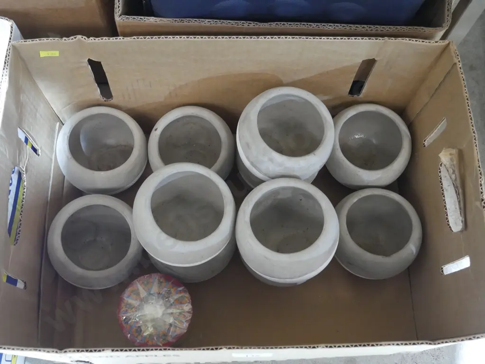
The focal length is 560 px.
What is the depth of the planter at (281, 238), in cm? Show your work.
Edges: (287, 177), (287, 286)
Real size ≈ 13.4 cm
Size in pixels = 286 - 177 = 109 px
Depth = focal length * real size / size in pixels = 560 * 13.4 / 109 = 68.8 cm
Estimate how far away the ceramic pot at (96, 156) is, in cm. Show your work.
Edges: (55, 150), (147, 150)
Real size ≈ 12.5 cm
Size in pixels = 147 - 55 = 92 px
Depth = focal length * real size / size in pixels = 560 * 12.5 / 92 = 76.1 cm
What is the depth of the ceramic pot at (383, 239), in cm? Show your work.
Edges: (378, 188), (378, 279)
Real size ≈ 12.2 cm
Size in pixels = 279 - 188 = 91 px
Depth = focal length * real size / size in pixels = 560 * 12.2 / 91 = 75.1 cm
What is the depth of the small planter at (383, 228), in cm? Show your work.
Edges: (378, 188), (378, 279)
Real size ≈ 12.1 cm
Size in pixels = 279 - 188 = 91 px
Depth = focal length * real size / size in pixels = 560 * 12.1 / 91 = 74.5 cm
